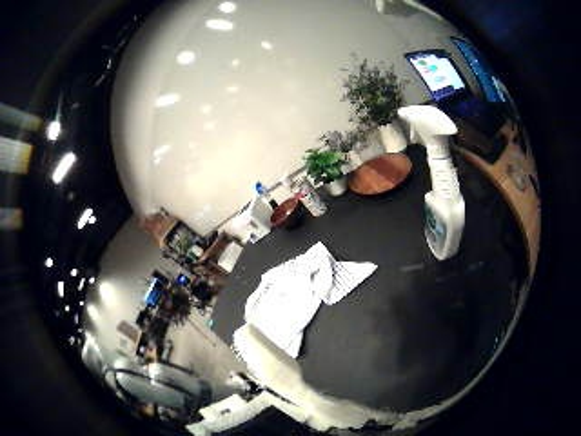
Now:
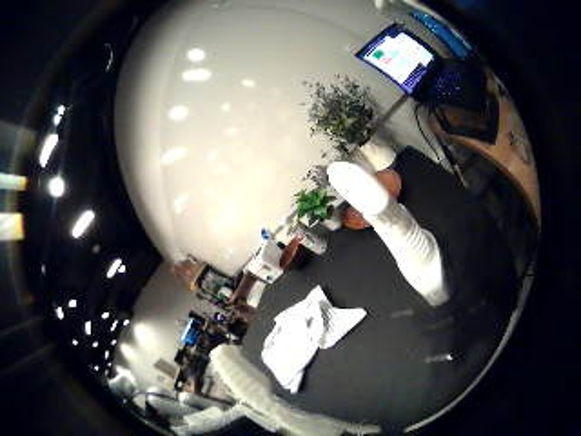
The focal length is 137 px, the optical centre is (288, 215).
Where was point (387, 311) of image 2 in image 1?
[396, 265]
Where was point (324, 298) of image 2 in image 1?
[326, 253]
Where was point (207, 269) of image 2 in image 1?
[179, 226]
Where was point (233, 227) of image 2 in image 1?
[219, 181]
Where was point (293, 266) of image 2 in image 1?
[286, 224]
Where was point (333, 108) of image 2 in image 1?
[371, 82]
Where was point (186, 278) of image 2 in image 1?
[155, 234]
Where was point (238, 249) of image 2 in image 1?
[215, 208]
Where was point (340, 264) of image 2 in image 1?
[342, 224]
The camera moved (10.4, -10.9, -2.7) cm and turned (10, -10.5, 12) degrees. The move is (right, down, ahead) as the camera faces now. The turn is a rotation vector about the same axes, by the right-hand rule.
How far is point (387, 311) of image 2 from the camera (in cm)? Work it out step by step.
Same point in image 1: (396, 265)
Lens distortion: too large to triangulate
Depth ≈ 20.8 cm
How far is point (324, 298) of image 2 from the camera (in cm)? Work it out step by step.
Same point in image 1: (326, 253)
Lens distortion: too large to triangulate
Depth ≈ 37.6 cm
